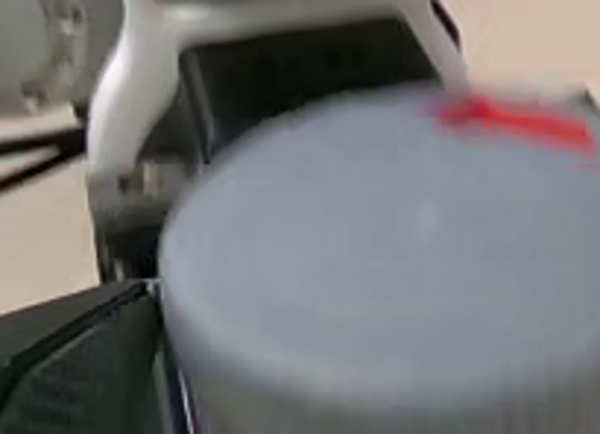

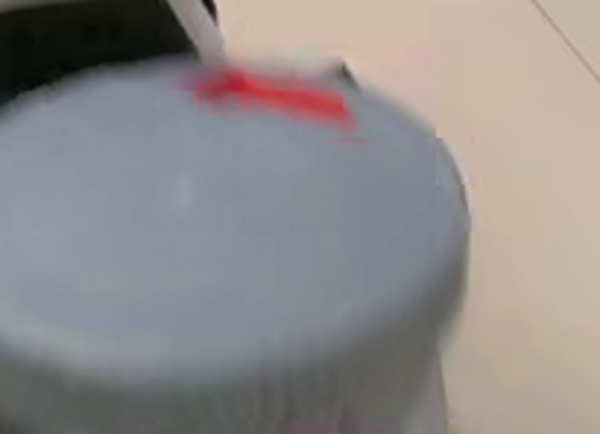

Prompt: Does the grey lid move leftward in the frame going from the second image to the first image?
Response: no

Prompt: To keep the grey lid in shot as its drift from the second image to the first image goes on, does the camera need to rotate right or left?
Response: right

